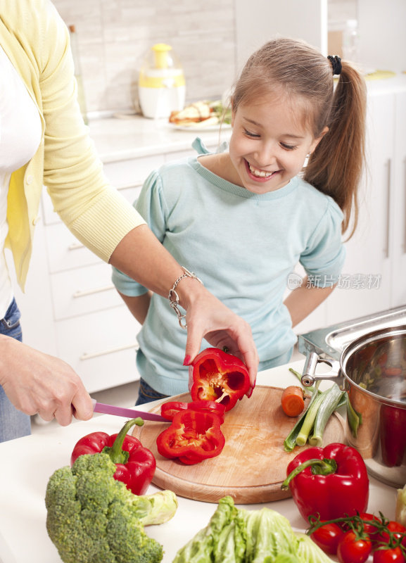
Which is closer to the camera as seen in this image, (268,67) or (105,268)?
(268,67)

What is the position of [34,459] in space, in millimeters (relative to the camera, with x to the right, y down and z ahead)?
(-263, 278, 1003)

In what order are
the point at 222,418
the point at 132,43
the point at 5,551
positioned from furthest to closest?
the point at 132,43, the point at 222,418, the point at 5,551

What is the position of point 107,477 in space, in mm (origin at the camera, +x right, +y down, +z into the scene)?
(-113, 232, 761)

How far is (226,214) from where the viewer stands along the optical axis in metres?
1.40

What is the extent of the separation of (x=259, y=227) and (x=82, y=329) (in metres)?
1.30

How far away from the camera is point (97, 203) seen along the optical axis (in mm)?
1262

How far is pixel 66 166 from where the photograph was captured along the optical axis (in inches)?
49.7

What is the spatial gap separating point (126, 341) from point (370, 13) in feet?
6.90

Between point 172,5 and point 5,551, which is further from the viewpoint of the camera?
point 172,5

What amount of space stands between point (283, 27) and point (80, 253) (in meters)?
1.33

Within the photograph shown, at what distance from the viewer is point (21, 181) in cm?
122

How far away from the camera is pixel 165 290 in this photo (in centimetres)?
123

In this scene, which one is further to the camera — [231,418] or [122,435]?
[231,418]

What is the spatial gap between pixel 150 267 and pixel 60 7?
1925 millimetres

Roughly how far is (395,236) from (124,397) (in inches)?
56.8

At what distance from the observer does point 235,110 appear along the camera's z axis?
133cm

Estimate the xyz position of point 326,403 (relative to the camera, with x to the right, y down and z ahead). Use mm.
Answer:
(202, 200, 1053)

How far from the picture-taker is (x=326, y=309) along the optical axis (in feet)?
9.64

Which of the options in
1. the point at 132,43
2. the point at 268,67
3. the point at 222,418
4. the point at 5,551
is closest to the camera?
the point at 5,551

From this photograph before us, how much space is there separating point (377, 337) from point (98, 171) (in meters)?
0.64

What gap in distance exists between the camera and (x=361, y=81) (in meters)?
1.38

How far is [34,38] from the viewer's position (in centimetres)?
111
